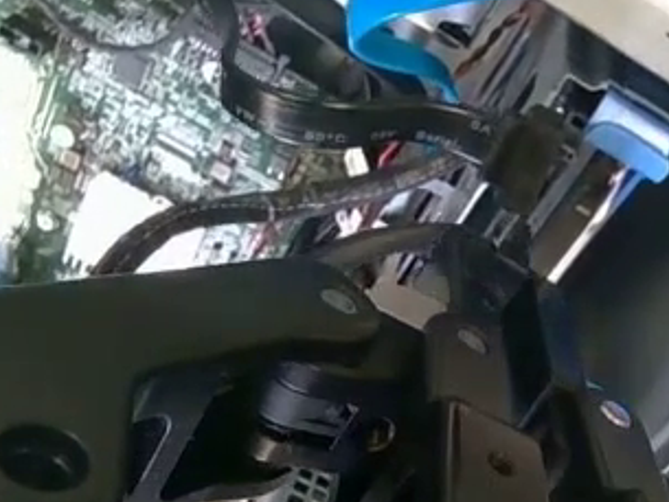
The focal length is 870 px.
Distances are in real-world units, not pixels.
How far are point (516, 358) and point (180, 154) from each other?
221 mm

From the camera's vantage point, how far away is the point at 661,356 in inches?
8.54

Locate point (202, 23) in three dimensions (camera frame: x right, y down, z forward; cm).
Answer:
(-4.2, -7.5, 30.3)

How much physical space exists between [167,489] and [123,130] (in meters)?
0.253

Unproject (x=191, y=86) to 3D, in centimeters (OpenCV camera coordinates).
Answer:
(-4.9, -5.7, 32.2)

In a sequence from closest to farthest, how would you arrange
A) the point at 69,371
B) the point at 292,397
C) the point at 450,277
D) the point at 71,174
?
the point at 69,371, the point at 292,397, the point at 450,277, the point at 71,174

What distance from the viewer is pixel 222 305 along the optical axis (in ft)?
0.332

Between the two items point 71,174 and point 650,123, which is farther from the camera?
point 71,174

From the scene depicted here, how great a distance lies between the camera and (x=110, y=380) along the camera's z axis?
3.29 inches

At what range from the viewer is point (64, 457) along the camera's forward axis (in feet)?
0.250

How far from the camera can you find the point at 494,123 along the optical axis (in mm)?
132

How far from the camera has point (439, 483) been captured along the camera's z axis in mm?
84

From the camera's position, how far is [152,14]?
0.313m

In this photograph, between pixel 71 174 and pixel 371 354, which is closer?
pixel 371 354

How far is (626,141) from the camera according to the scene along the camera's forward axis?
0.151 meters

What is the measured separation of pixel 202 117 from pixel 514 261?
0.199 meters

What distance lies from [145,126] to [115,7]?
4.2cm
